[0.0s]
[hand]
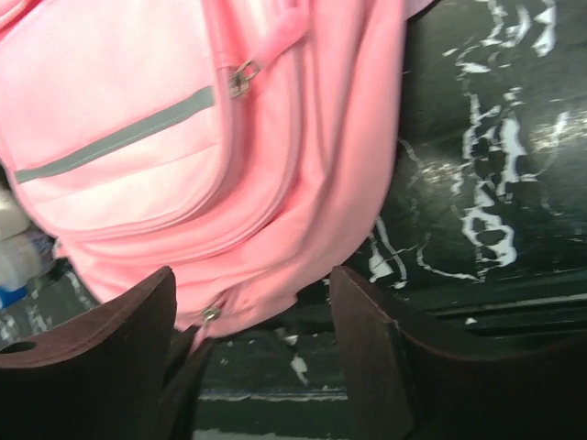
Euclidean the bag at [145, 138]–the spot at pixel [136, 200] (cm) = 4.0
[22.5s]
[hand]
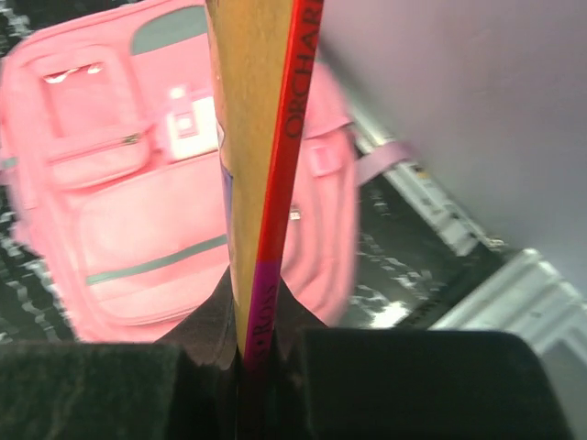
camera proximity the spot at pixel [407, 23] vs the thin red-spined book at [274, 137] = thin red-spined book at [274, 137]
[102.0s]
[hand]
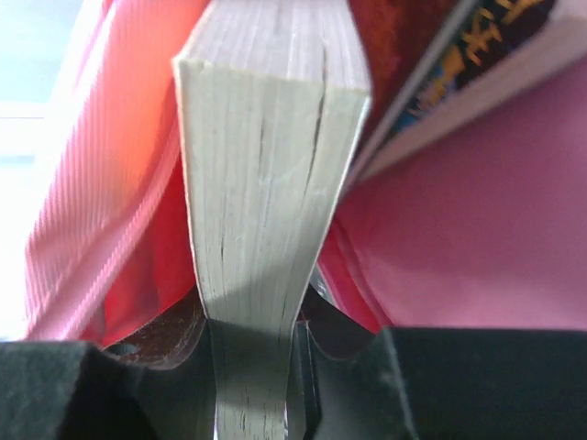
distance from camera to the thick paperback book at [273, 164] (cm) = 6.0
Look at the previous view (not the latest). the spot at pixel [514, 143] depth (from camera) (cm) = 34.4
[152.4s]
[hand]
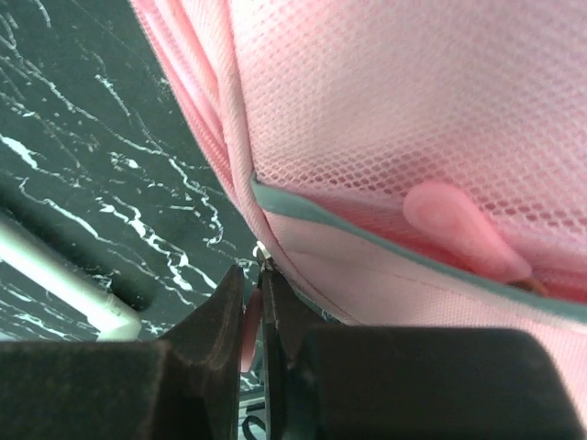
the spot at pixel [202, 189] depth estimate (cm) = 25.6
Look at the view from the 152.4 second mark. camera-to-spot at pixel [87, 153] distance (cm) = 24.9
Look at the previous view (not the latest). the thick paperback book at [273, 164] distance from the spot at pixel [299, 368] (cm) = 4.7
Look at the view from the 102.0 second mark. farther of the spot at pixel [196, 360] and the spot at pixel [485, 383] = spot at pixel [196, 360]
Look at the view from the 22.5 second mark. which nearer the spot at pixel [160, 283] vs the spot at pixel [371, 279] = spot at pixel [160, 283]
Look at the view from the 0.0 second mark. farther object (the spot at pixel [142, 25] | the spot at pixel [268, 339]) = spot at pixel [268, 339]
